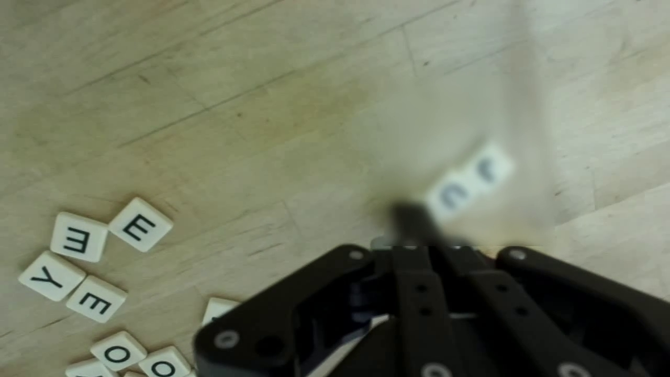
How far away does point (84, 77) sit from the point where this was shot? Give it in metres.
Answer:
0.134
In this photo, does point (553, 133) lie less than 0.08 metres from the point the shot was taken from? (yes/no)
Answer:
no
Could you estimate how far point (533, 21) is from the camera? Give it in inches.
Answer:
5.7
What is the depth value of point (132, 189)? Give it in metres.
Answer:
0.154
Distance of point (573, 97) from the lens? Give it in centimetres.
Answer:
16.0
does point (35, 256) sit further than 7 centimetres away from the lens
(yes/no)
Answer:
yes
